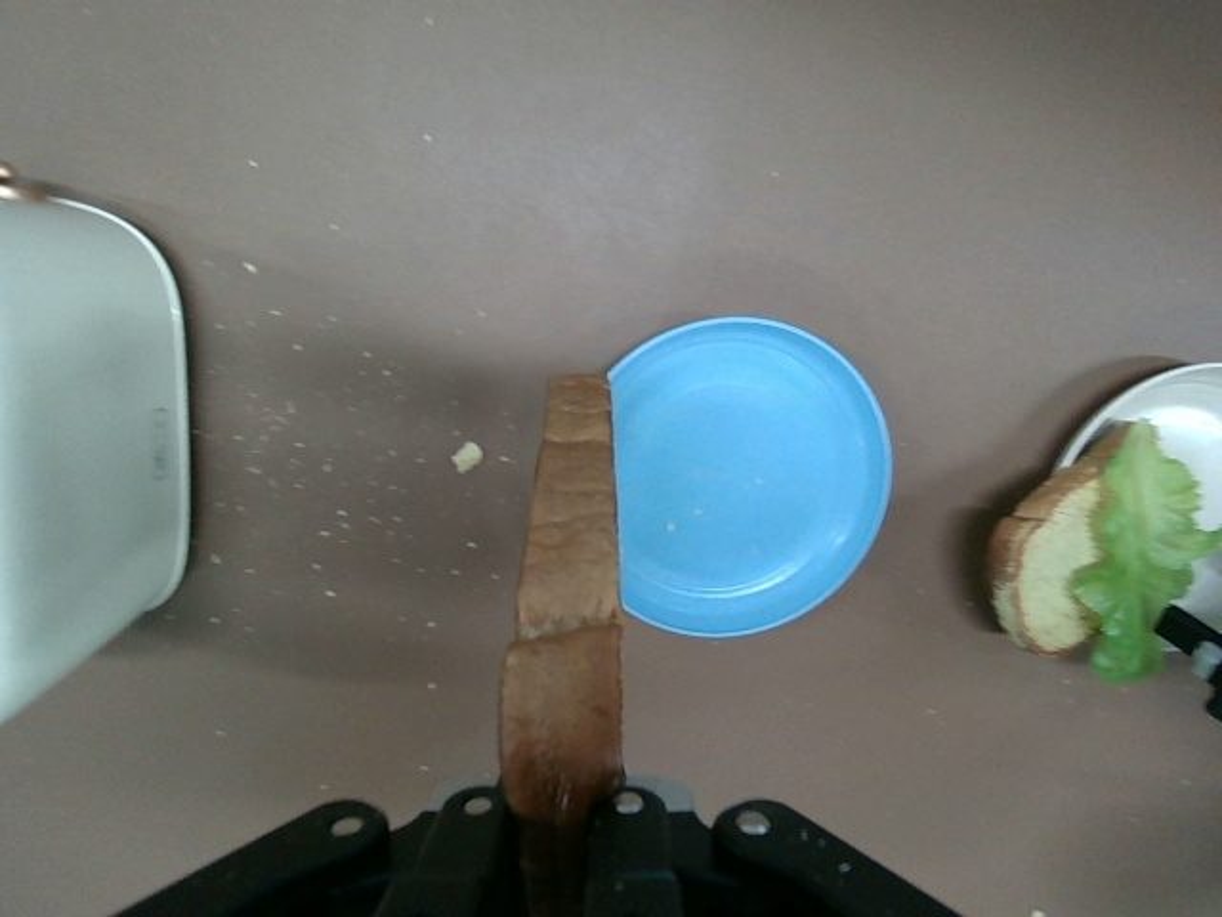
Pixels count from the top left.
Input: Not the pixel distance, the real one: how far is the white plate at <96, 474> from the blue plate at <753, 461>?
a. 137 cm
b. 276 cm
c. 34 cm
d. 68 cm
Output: c.
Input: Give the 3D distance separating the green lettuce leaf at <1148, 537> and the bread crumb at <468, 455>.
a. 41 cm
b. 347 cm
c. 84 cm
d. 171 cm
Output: a.
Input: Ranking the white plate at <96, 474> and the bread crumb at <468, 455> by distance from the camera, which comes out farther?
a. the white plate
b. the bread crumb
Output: b.
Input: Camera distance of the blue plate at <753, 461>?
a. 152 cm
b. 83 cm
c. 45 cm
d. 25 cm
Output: c.
